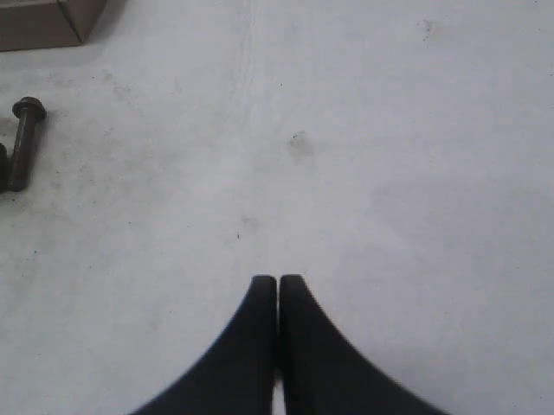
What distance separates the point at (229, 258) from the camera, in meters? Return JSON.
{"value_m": 0.225}
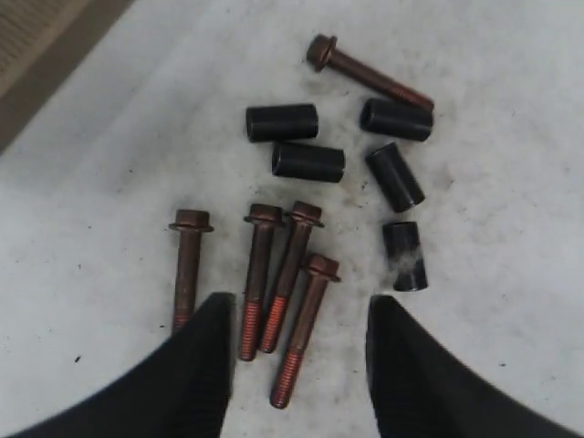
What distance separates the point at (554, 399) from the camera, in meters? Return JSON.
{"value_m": 0.257}
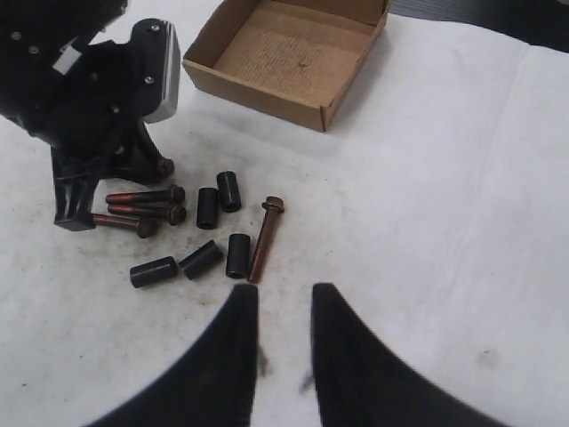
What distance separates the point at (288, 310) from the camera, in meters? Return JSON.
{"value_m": 0.343}
